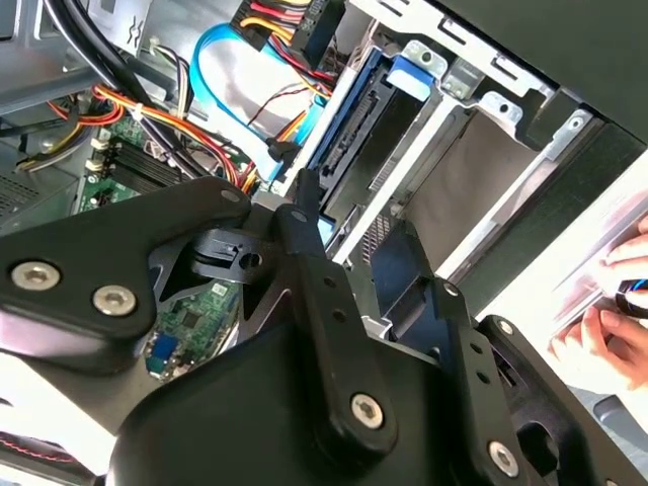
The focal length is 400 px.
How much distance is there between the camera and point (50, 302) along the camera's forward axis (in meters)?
0.060

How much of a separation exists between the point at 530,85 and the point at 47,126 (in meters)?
0.329

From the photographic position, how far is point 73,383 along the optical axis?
61 mm

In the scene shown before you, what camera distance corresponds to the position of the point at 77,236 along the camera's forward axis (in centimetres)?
7.3

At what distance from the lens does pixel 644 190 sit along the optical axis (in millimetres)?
326

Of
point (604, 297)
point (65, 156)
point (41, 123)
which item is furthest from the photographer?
point (604, 297)

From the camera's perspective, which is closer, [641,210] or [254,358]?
[254,358]

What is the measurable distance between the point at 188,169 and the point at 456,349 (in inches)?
8.69

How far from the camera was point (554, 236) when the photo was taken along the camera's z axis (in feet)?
0.524

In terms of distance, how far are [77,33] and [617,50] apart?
0.223 meters

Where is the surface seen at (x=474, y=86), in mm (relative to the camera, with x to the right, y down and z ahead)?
(57, -59, 151)

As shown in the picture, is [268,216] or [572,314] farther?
[572,314]

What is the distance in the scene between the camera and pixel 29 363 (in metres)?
0.060

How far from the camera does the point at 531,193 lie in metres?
0.156

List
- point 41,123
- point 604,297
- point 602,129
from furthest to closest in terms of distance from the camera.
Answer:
point 604,297 → point 41,123 → point 602,129

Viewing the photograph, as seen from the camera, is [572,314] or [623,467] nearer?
[623,467]

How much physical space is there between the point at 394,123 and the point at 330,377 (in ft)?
0.407

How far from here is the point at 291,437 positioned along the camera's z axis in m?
0.062

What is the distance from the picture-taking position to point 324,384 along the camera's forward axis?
0.066 m

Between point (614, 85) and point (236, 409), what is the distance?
0.494 feet

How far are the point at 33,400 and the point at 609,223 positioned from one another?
0.407m

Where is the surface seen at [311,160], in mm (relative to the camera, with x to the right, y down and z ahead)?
(-5, -36, 181)

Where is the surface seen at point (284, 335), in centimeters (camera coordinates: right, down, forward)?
(-0.8, 1.9, 8.0)
